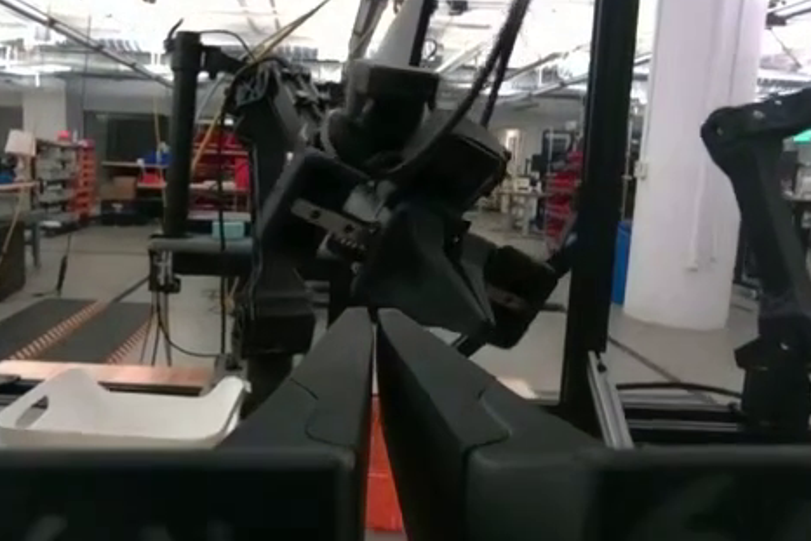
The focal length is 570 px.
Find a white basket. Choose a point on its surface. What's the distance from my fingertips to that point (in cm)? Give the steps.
Where the fingertips would meet: at (375, 331), depth ≈ 11.0 cm
White basket: at (93, 418), depth ≈ 59.0 cm
Ahead = object depth - fingertip depth = 59.0 - 11.0 = 48.0 cm
Right of the fingertips ≈ -25.2 cm
Down from the fingertips ≈ 17.6 cm
Total distance = √(ahead² + right² + down²) = √(48.0² + (-25.2)² + 17.6²) = 57.0 cm
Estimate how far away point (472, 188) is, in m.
0.334
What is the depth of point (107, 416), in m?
0.596
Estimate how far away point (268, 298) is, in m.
0.632
